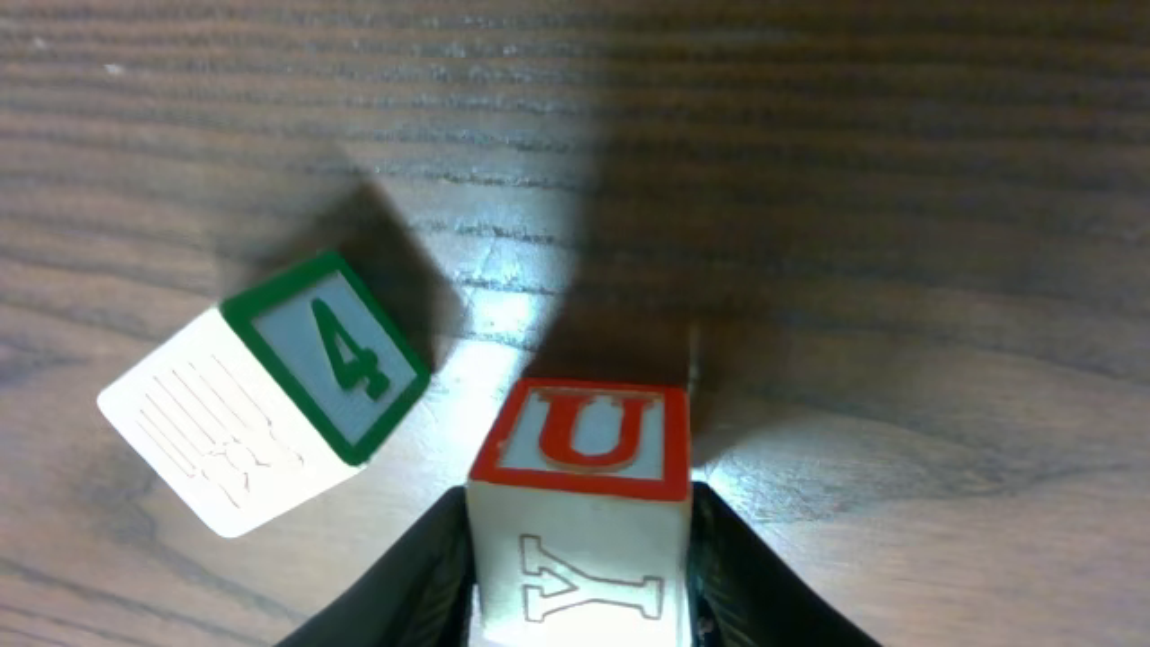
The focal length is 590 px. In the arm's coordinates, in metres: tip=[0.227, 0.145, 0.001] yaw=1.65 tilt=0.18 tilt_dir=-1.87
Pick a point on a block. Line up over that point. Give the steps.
Block: at (257, 407)
Spot straight below the gripper: (568, 534)
Offset right in the image: about -0.041 m
Offset up in the image: about 0.026 m
Image right, in the arm's axes = (cos(yaw), sin(yaw)) = (cos(1.65), sin(1.65)) = (-0.079, 0.997)
Image up, in the arm's axes = (-sin(yaw), cos(yaw)) = (-0.997, -0.079)
Move = offset right * image right + offset up * image up = -0.041 * (-0.079, 0.997) + 0.026 * (-0.997, -0.079) = (-0.023, -0.043) m
New position = tip + move = (0.227, 0.145) + (-0.023, -0.043) = (0.204, 0.102) m
Distance to move = sqrt((-0.023)^2 + (-0.043)^2) = 0.049 m
Lined up before the move (within 0.02 m)? 0.049 >= 0.02, so no
